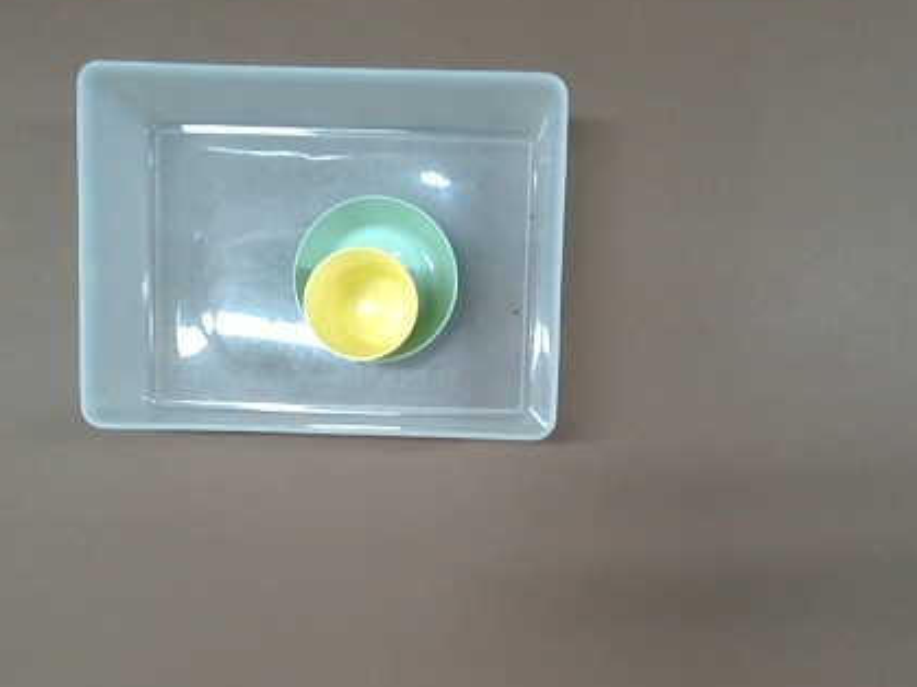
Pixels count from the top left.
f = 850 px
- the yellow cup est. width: 7.5 cm.
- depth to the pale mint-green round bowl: 65.4 cm.
